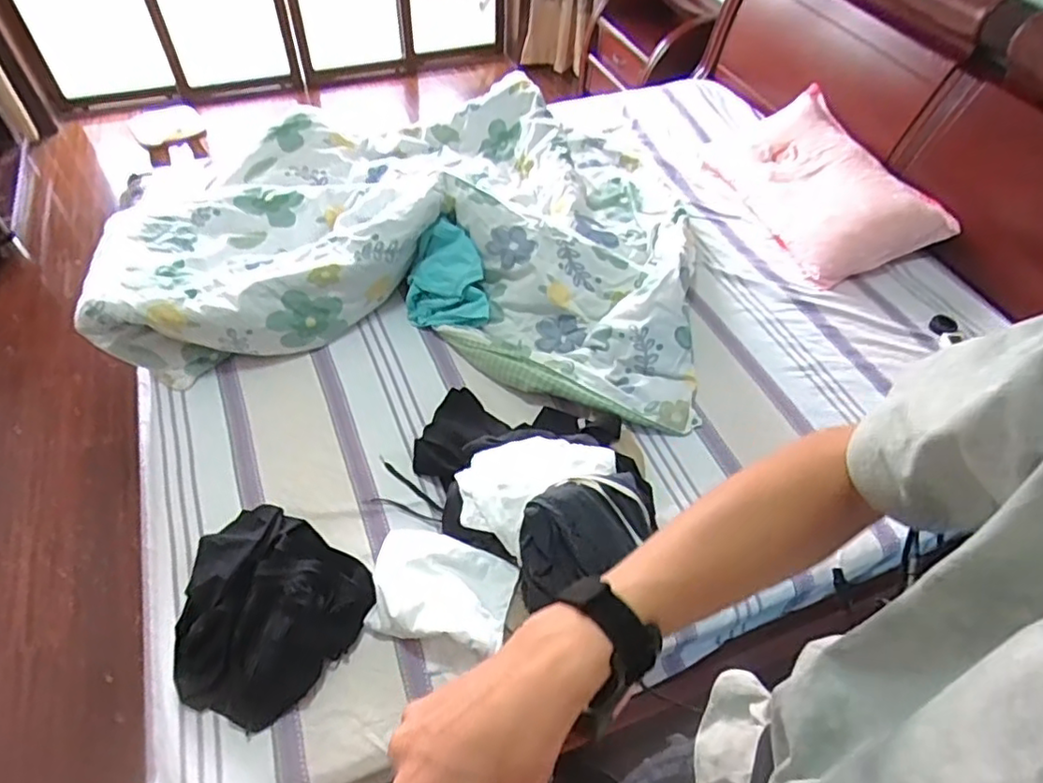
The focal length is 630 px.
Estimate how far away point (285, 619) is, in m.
1.02
